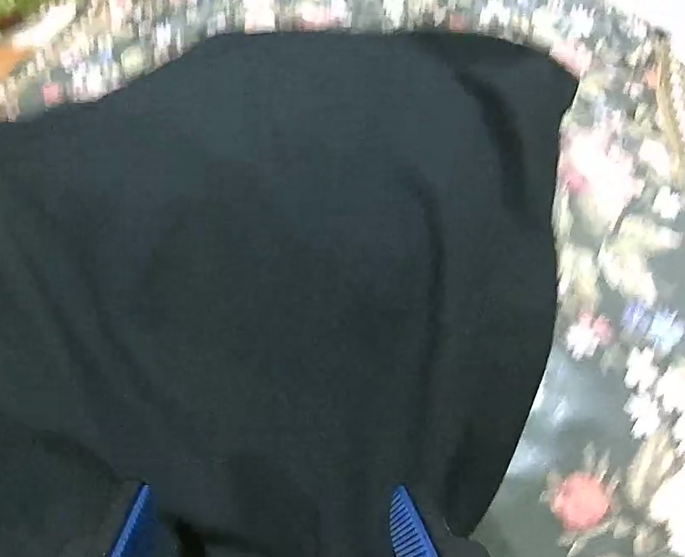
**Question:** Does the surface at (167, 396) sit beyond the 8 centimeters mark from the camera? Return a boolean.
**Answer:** True

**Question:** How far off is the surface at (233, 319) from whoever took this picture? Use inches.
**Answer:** Around 5.8 inches.

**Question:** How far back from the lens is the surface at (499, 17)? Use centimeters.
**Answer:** Around 46.1 centimeters.

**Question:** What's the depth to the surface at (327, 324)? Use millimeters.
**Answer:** Around 146 millimeters.

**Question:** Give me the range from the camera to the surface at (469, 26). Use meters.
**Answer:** Around 0.468 meters.

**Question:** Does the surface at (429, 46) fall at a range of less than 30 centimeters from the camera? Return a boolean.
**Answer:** True

